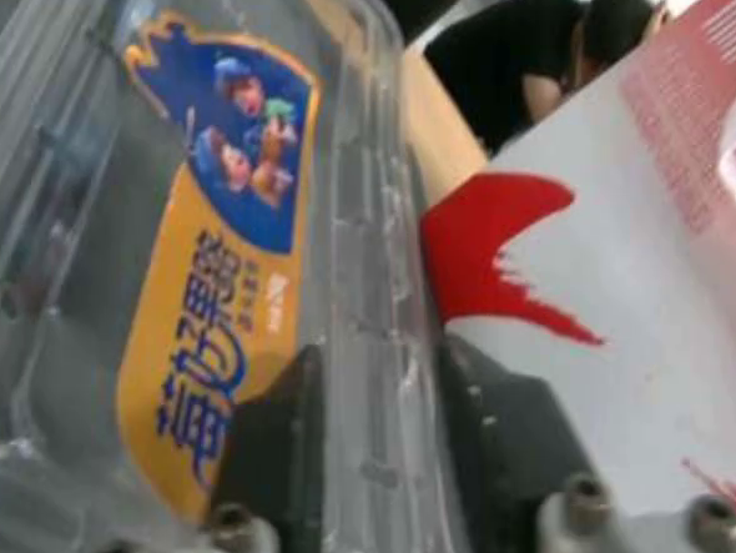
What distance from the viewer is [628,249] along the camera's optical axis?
0.32m

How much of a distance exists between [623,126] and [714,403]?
0.13m

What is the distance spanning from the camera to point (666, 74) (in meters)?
0.34

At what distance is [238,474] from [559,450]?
5.3 cm

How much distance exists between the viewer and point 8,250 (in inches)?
5.39

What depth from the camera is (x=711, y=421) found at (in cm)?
27.0

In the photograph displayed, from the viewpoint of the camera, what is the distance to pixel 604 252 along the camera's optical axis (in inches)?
12.83

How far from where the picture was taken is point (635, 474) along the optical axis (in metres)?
0.28

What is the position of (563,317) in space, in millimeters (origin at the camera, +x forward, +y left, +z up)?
(328, -103, -17)

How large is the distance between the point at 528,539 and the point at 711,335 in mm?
227

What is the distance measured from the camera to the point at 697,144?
12.39 inches

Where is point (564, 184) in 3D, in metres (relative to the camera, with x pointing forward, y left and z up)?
(0.358, -0.112, 0.039)

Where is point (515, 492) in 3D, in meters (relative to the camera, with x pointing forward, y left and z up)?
(0.093, -0.023, -0.025)

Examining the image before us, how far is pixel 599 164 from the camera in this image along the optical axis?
0.35m

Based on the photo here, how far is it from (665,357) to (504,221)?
117 mm

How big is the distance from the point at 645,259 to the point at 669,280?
0.049ft

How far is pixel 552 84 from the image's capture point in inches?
68.87
